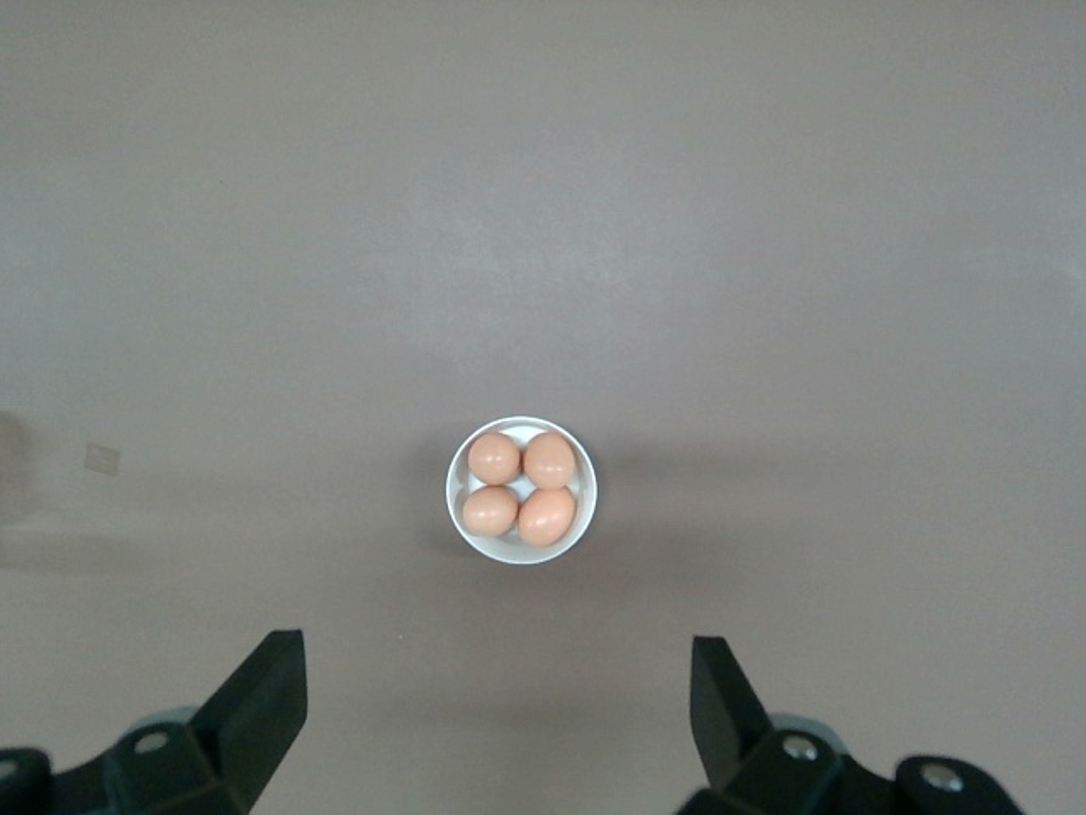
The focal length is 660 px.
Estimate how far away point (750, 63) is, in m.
0.530
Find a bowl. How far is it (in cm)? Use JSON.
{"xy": [521, 428], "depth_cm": 54.3}
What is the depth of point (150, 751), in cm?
10.5
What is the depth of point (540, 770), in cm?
59.7
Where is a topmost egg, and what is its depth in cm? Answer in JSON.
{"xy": [548, 454], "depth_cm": 51.4}
